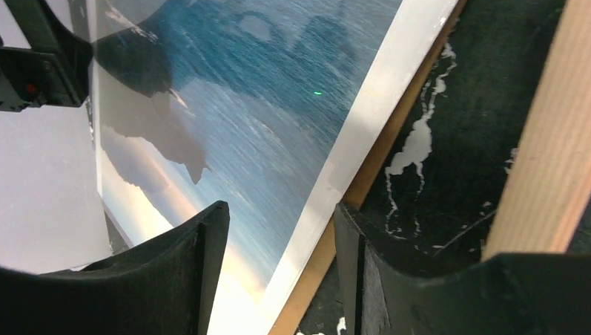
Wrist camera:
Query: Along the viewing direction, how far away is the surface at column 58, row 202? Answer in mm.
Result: Its depth is about 440 millimeters.
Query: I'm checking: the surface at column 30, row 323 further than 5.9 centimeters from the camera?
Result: Nope
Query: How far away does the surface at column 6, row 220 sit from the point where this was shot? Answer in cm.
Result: Around 40.2 centimeters.
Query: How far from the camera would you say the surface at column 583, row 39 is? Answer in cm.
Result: Close to 7.8 centimeters.
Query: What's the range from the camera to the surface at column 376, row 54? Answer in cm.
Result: Roughly 12.8 centimeters from the viewpoint.
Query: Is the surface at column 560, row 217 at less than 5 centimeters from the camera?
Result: Nope
